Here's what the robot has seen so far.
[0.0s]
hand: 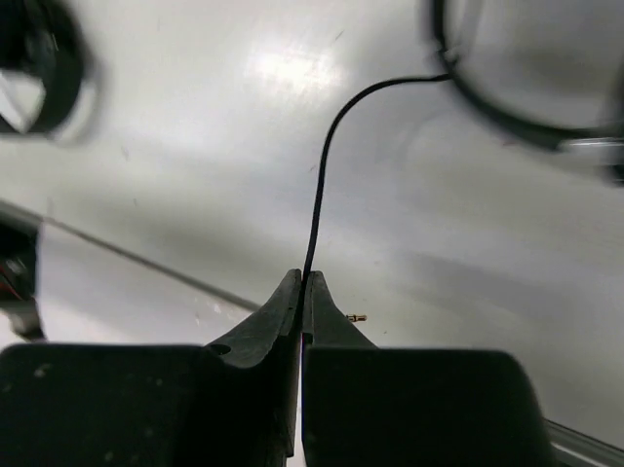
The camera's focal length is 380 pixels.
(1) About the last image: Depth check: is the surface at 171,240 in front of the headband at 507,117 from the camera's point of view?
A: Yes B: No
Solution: B
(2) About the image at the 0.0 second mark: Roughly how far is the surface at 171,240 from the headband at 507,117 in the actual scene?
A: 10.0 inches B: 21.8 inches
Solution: A
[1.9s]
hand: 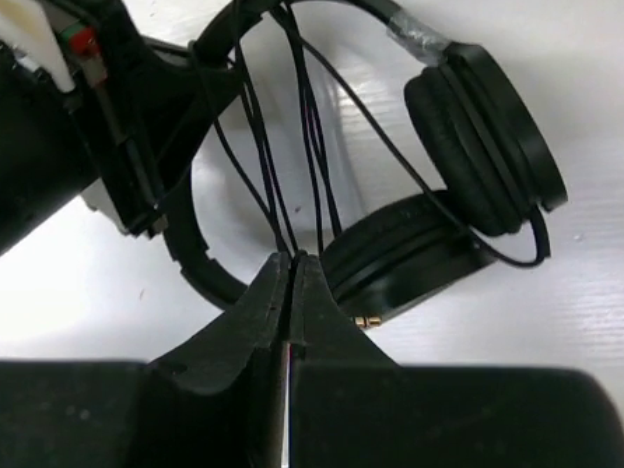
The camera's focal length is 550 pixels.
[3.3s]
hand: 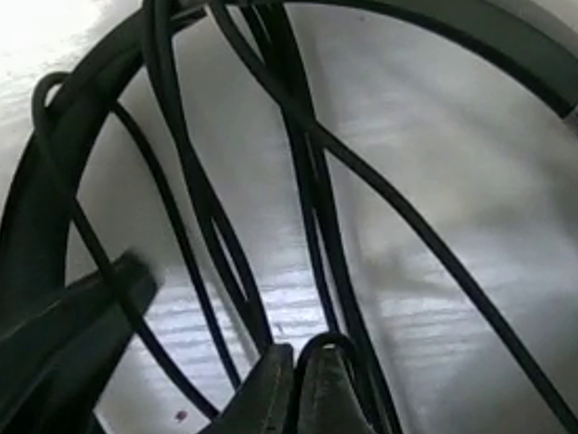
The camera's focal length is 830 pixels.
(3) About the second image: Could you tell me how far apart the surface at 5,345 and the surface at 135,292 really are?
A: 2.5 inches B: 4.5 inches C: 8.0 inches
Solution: B
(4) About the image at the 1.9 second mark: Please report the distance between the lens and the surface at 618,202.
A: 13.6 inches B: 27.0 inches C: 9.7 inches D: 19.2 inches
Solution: C
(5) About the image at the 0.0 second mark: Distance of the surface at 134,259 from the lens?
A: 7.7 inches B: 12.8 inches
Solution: B
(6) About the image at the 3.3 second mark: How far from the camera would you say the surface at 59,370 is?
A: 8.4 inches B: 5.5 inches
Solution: B
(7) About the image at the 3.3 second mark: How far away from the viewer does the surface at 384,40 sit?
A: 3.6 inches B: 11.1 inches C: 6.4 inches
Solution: C
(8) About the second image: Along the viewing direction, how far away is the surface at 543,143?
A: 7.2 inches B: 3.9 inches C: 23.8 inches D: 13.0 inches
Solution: A
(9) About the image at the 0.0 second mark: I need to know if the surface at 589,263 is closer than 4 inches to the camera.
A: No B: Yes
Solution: A
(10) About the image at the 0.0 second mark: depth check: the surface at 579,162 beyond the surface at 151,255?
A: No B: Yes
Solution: A
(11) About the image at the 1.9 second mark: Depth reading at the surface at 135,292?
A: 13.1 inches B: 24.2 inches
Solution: A
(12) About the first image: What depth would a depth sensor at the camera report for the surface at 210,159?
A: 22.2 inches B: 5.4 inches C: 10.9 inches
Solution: C
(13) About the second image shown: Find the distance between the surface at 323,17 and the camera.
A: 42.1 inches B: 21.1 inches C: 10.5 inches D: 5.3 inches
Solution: C
